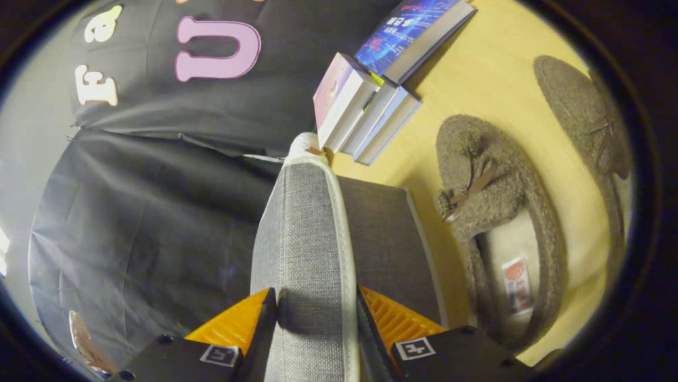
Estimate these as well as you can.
The spot at pixel (134, 198) appears at a camera distance of 61 cm.
In this image, the depth of the spot at pixel (132, 152) is roughly 67 cm.
By my estimate, the spot at pixel (321, 271) is 14 cm from the camera.
By my estimate, the spot at pixel (342, 267) is 14 cm from the camera.
The direct distance between the spot at pixel (213, 273) and the spot at pixel (134, 198) works out to 49 cm.
The camera is separated from the spot at pixel (141, 270) by 51 cm.
